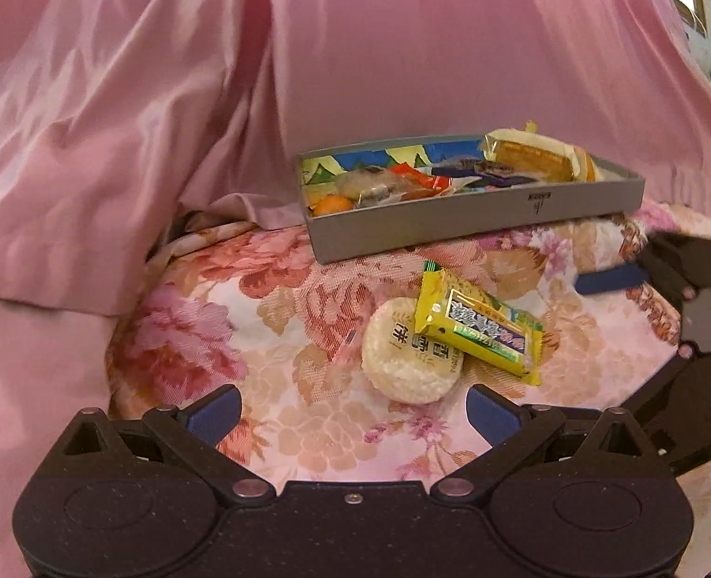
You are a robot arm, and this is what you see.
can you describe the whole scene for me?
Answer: a black gripper with blue-tipped fingers reaches over a pink and cream floral fabric where a round pale snack and a yellow packet lie together. behind them is a shallow gray box holding assorted packaged items. pink cloth hangs in folds across the background.
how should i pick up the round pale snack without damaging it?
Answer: move the yellow packet off it first, then grip it gently by its sides so it doesn't crumble.
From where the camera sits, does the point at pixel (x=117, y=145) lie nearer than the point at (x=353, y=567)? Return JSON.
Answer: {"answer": false}
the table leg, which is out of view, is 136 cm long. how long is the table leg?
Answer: 136 cm
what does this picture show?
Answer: a robot gripper is facing some wrapped snacks on a floral cloth, with an open gray box of more packets behind them.
